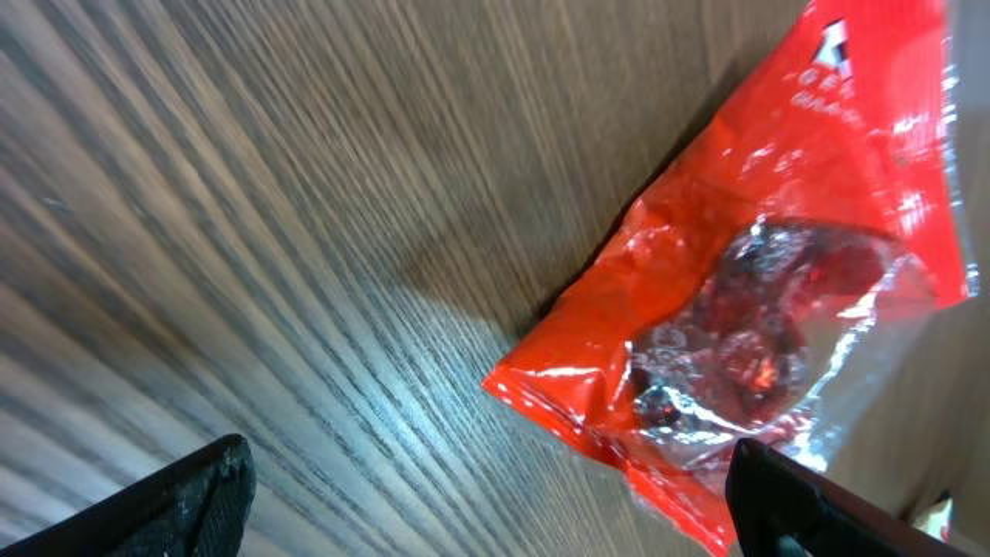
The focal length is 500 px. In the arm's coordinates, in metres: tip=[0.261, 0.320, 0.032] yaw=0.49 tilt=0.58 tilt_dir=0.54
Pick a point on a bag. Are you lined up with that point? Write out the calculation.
Bag: pixel (733, 325)
Going straight down, the gripper lands at: (402, 362)
Error right in the picture ≈ 0.074 m
Error up in the picture ≈ 0.008 m
Picture right, in the arm's axes = (cos(yaw), sin(yaw)) = (cos(0.49), sin(0.49)) = (0.882, 0.471)
Picture up, in the arm's axes = (-sin(yaw), cos(yaw)) = (-0.471, 0.882)
Move = error right × picture right + error up × picture up = 0.074 × (0.882, 0.471) + 0.008 × (-0.471, 0.882) = (0.061, 0.042) m
New position = tip + move = (0.261, 0.320) + (0.061, 0.042) = (0.322, 0.362) m
Length of the move = √(0.061² + 0.042²) = 0.074 m
Lined up (within 0.02 m)? 0.074 ≥ 0.02, so no
